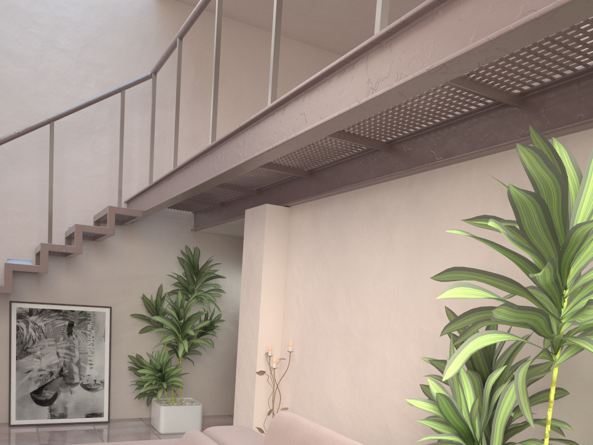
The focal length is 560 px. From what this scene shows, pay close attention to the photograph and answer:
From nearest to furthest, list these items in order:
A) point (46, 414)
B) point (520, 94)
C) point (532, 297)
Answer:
point (532, 297), point (520, 94), point (46, 414)

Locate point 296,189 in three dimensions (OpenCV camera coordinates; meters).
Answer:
(0.00, -0.22, 4.06)

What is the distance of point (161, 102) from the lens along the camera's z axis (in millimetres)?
6199

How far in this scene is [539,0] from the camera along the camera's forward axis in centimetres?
144

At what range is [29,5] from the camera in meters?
5.75

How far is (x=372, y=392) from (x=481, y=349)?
1.25 m

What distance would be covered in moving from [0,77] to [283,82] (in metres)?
2.82

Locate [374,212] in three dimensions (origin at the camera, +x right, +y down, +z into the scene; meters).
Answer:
(0.43, -0.05, 3.18)

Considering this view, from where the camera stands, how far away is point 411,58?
6.10 ft

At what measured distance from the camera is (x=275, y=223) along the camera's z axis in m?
4.09

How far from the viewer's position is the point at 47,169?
5.63 meters

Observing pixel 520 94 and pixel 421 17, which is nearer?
pixel 421 17

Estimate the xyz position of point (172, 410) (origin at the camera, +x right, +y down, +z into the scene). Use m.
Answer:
(-1.21, 1.77, 5.14)

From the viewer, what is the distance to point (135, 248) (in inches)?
232

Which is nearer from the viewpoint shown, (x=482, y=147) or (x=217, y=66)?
(x=482, y=147)

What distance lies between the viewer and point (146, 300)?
5.60 m

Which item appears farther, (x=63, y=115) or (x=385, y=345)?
(x=63, y=115)

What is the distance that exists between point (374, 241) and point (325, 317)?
2.13 feet

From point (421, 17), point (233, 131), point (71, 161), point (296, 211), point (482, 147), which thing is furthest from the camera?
point (71, 161)

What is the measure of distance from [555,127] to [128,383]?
4889mm

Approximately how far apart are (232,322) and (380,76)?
4.68 meters

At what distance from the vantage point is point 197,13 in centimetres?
411

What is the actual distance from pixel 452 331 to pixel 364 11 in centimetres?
526
